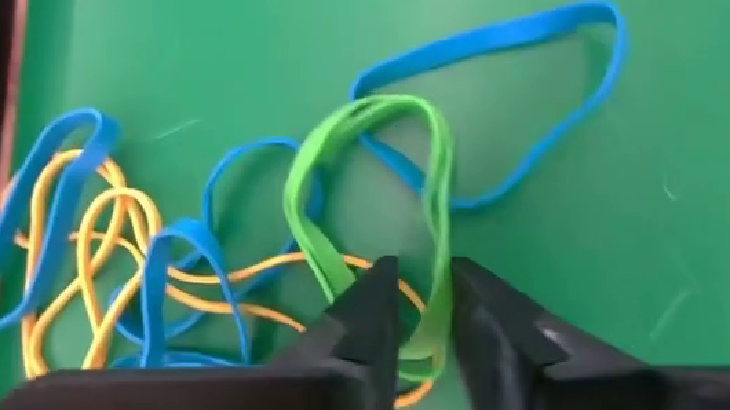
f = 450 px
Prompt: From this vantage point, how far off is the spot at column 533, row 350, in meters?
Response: The spot at column 533, row 350 sits about 0.061 m away.

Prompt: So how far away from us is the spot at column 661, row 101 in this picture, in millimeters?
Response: 107 mm.

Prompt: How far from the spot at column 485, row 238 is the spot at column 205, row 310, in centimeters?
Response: ~7.8 cm

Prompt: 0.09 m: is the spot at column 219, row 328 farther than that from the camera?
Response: yes

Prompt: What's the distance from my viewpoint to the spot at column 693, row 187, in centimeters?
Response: I'd estimate 10.4 cm.

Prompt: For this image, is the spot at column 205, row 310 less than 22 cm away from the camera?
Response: yes

